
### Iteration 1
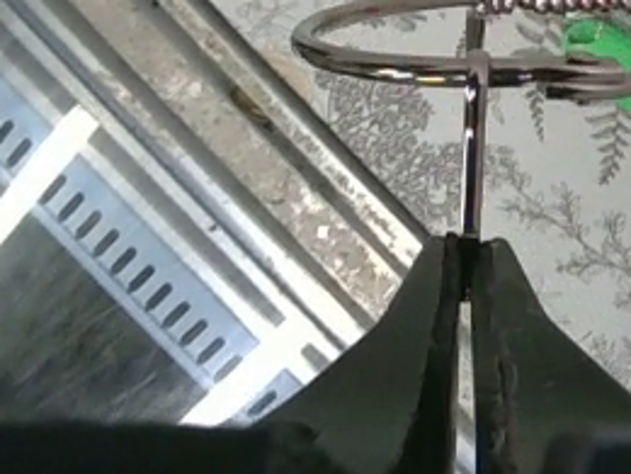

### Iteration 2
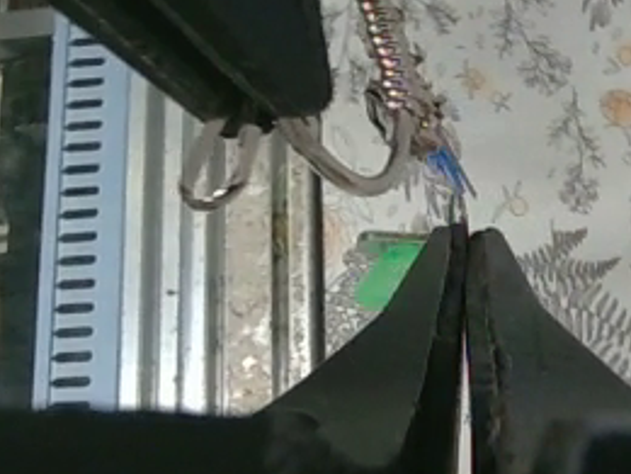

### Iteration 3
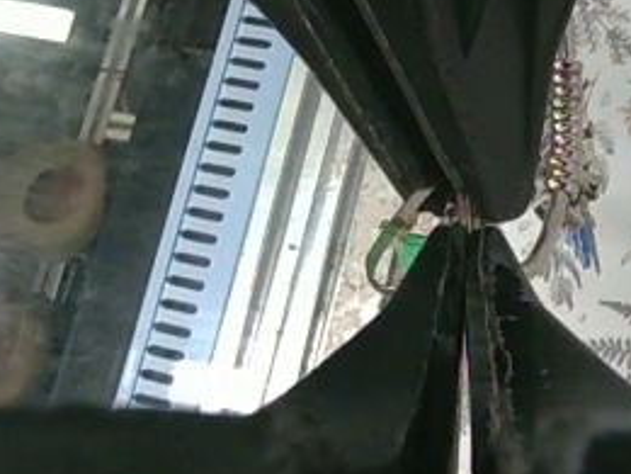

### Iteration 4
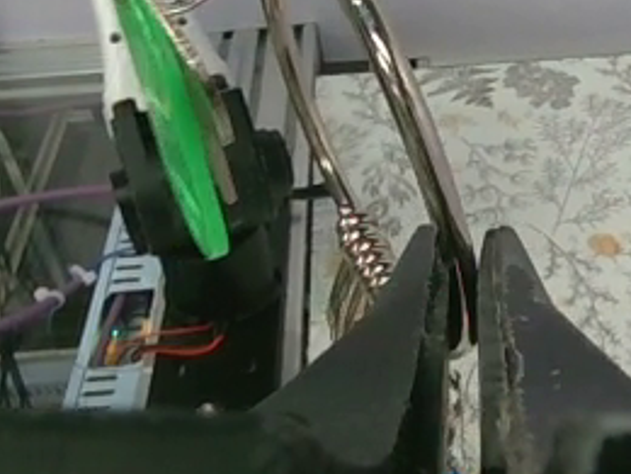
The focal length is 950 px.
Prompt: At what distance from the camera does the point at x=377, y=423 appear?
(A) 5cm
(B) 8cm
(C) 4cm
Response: B

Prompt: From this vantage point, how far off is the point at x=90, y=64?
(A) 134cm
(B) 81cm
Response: B

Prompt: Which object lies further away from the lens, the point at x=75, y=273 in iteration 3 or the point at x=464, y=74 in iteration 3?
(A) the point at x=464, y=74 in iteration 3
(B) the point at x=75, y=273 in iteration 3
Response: B

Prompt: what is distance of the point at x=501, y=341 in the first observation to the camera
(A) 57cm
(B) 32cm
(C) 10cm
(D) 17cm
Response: C

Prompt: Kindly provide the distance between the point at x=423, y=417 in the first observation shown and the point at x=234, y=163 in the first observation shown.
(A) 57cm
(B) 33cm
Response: B

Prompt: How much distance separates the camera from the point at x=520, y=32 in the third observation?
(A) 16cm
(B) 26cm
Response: A

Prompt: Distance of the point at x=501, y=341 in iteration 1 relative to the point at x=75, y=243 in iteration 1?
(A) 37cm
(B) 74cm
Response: A

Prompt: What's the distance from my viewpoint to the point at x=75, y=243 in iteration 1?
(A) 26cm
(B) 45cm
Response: B

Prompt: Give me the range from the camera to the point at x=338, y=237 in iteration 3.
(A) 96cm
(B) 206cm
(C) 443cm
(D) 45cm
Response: D

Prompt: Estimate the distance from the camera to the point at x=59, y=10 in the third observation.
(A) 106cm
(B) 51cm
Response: B

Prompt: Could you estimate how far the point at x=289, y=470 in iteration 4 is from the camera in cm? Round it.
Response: 4cm

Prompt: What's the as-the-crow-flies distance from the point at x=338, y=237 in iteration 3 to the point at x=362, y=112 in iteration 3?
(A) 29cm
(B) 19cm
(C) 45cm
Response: A

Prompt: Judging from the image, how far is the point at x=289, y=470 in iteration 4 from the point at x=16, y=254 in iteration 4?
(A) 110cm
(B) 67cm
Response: B

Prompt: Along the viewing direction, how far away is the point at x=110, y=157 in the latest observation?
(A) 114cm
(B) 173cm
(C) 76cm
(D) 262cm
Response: C

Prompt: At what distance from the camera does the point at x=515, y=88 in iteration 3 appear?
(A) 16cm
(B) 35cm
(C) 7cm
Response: A

